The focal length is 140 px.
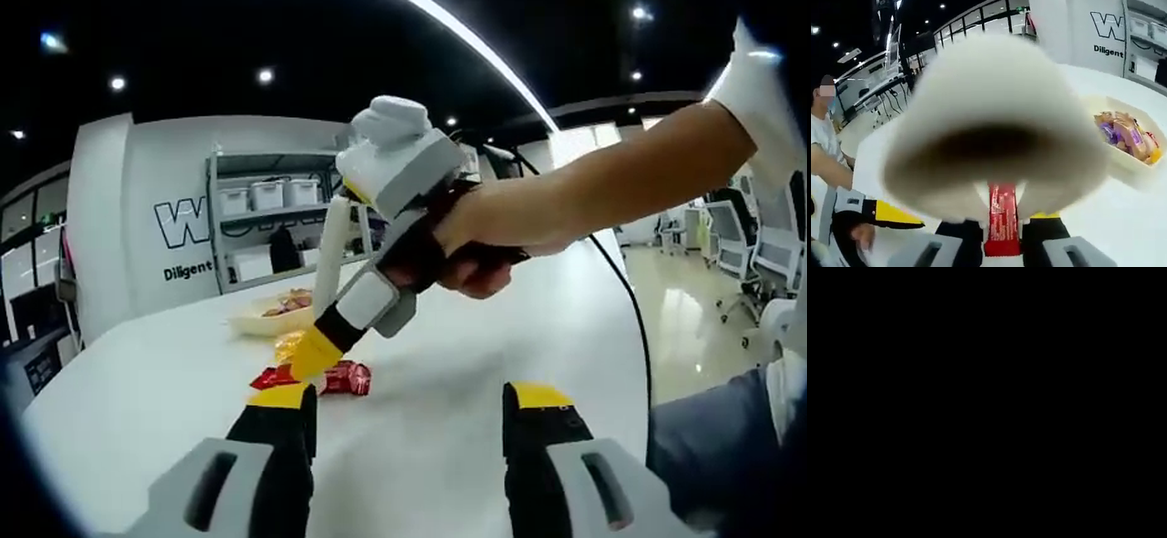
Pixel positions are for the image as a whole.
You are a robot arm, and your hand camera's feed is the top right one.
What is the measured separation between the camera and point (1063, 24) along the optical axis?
1526 mm

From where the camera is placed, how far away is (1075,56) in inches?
70.86

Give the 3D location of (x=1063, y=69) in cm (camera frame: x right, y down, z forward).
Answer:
(40.8, -36.6, 66.4)

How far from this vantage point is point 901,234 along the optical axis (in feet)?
0.38

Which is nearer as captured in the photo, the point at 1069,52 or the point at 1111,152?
the point at 1111,152

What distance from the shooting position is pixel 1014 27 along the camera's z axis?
270.8cm

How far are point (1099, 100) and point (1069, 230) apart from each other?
11.04 inches

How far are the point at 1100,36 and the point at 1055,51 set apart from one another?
34.19 inches

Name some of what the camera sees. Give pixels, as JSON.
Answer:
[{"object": "red snack bar", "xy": [1002, 220]}, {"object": "tray", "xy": [1128, 163]}]

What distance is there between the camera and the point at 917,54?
1.92 metres

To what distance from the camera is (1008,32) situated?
2.88 m

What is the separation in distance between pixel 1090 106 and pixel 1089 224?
0.23m

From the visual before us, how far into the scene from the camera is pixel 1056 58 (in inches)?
76.68

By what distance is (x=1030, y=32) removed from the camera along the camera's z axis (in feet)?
6.20

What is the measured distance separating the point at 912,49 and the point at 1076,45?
8.949 feet

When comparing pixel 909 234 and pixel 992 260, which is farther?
pixel 909 234

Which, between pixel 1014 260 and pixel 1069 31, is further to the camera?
pixel 1069 31

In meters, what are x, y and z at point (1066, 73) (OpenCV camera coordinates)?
(0.374, -0.301, 0.581)
